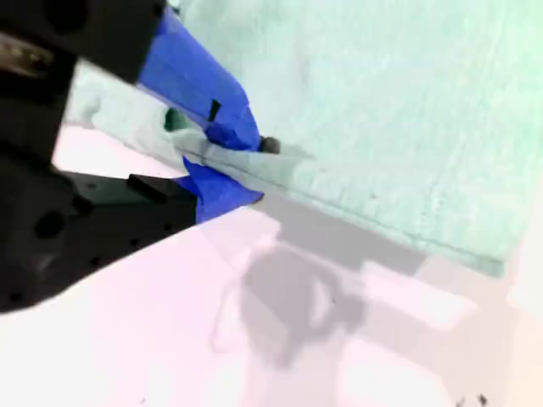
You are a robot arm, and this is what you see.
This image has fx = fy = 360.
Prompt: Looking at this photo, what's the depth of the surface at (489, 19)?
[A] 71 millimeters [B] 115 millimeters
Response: B

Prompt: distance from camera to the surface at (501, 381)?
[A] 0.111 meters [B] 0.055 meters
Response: A

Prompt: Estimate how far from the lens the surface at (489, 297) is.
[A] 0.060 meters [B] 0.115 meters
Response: B

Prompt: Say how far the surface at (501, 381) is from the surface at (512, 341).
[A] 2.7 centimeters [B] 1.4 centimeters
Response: B

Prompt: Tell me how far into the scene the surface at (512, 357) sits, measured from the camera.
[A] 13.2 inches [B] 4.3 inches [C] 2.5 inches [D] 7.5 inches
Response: B

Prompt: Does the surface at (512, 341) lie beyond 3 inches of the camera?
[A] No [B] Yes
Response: B

